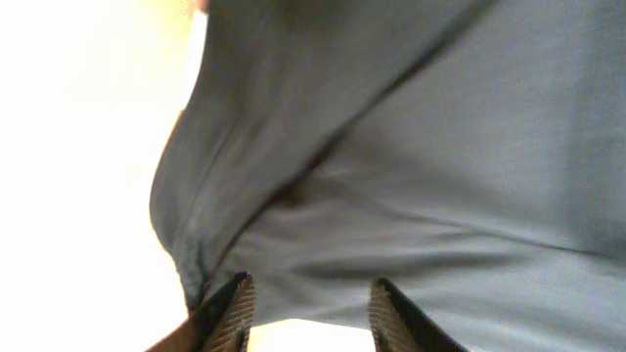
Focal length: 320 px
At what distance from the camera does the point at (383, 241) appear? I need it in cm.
15.2
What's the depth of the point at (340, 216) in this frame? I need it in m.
0.146
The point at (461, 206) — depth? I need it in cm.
13.5
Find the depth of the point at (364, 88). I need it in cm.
11.1
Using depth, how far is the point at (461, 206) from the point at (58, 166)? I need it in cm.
18.2
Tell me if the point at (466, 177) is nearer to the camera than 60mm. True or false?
false
